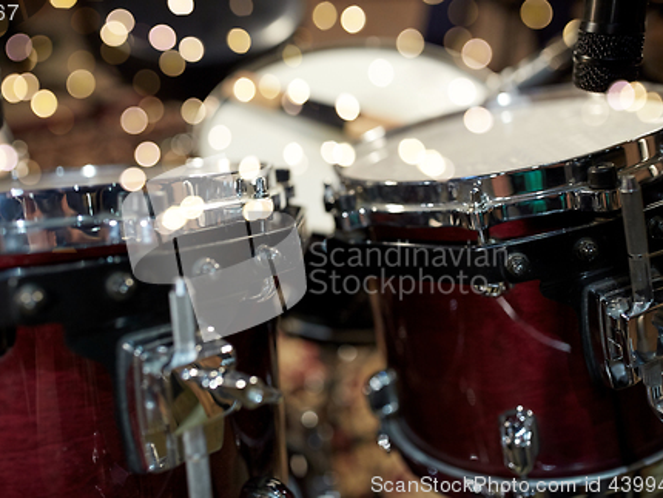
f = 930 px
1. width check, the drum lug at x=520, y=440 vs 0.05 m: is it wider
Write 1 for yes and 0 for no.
0
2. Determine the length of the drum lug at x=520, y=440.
0.049 m
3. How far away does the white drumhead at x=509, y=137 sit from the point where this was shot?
0.738 m
